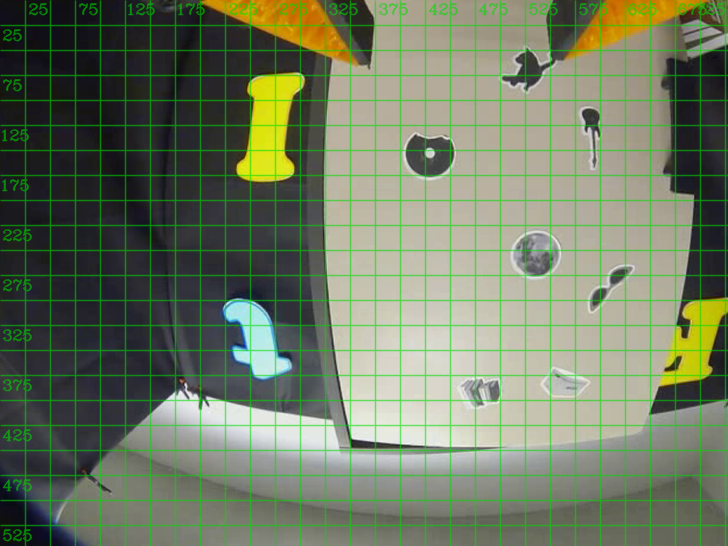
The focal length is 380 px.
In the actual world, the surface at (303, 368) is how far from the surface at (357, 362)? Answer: about 40.7 cm
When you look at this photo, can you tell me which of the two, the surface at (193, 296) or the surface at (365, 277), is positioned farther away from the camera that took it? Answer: the surface at (193, 296)
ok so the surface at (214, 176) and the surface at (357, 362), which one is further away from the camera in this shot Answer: the surface at (214, 176)
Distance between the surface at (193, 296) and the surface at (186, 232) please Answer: about 15.6 cm
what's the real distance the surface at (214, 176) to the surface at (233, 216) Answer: about 10.0 cm
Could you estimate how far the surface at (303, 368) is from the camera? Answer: about 74.2 cm
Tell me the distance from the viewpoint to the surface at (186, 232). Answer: about 73.3 cm
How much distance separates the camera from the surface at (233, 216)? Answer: about 68.3 cm
